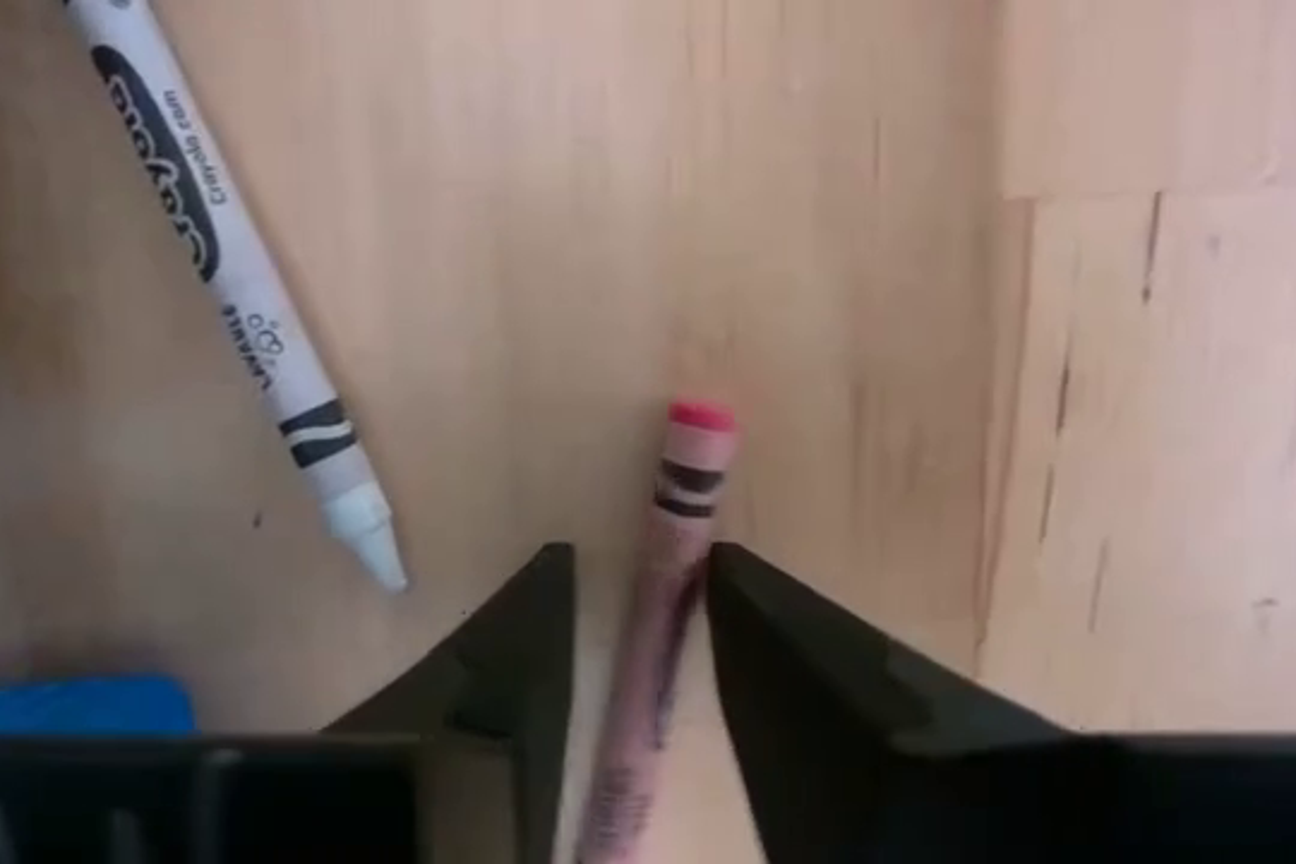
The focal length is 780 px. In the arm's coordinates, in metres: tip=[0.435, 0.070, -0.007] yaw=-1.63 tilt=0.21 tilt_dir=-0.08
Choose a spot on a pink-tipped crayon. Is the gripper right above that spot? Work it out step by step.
Pink-tipped crayon: at (702, 433)
Spot straight below the gripper: (649, 570)
Error right in the image ≈ 0.005 m
Error up in the image ≈ 0.021 m
Image right, in the arm's axes = (cos(yaw), sin(yaw)) = (cos(-1.63), sin(-1.63)) = (-0.059, -0.998)
Image up, in the arm's axes = (-sin(yaw), cos(yaw)) = (0.998, -0.059)
Move = error right × image right + error up × image up = 0.005 × (-0.059, -0.998) + 0.021 × (0.998, -0.059) = (0.021, -0.006) m
Target = tip + move = (0.435, 0.070) + (0.021, -0.006) = (0.456, 0.064) m
Distance to move = √(0.021² + (-0.006)²) = 0.022 m
Lined up (within 0.02 m)? 0.022 ≥ 0.02, so no
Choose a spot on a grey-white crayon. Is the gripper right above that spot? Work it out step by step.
Grey-white crayon: at (130, 49)
Spot straight below the gripper: (649, 570)
Error right in the image ≈ -0.063 m
Error up in the image ≈ 0.066 m
Image right, in the arm's axes = (cos(yaw), sin(yaw)) = (cos(-1.63), sin(-1.63)) = (-0.059, -0.998)
Image up, in the arm's axes = (-sin(yaw), cos(yaw)) = (0.998, -0.059)
Move = error right × image right + error up × image up = -0.063 × (-0.059, -0.998) + 0.066 × (0.998, -0.059) = (0.070, 0.059) m
Target = tip + move = (0.435, 0.070) + (0.070, 0.059) = (0.505, 0.129) m
Distance to move = √(0.070² + 0.059²) = 0.092 m
Lined up (within 0.02 m)? 0.092 ≥ 0.02, so no
